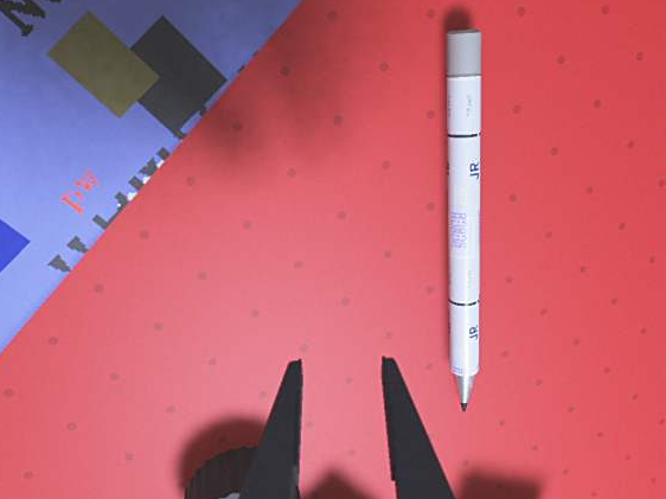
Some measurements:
Prompt: Give the distance from the end effector fingertips to the pen. A rough figure will do.
Response: 76 mm.

Prompt: so is the point at (202, 381) left of the tool tip or what
Write 1 for yes and 0 for no.
Response: 1

Prompt: In 3D, how far are the fingertips from the point at (210, 480)? A rough figure will do.
Response: 89 mm.

